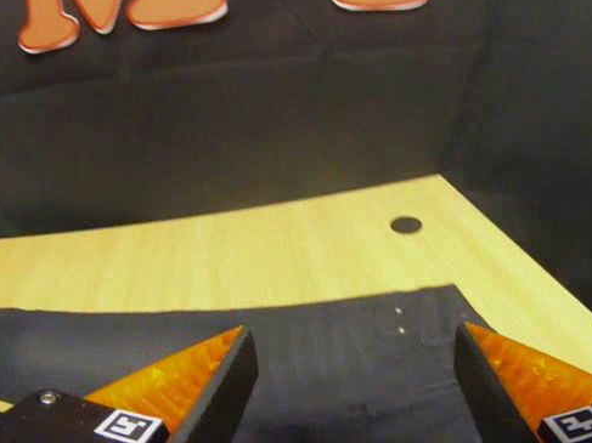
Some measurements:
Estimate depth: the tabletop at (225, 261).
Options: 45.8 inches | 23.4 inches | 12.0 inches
23.4 inches

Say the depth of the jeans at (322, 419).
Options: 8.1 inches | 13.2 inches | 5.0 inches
13.2 inches

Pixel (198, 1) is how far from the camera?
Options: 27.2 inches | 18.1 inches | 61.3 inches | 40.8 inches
18.1 inches

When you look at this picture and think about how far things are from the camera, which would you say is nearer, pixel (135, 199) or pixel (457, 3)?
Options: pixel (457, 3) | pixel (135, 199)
pixel (457, 3)

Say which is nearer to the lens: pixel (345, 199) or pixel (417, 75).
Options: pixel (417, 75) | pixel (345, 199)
pixel (417, 75)

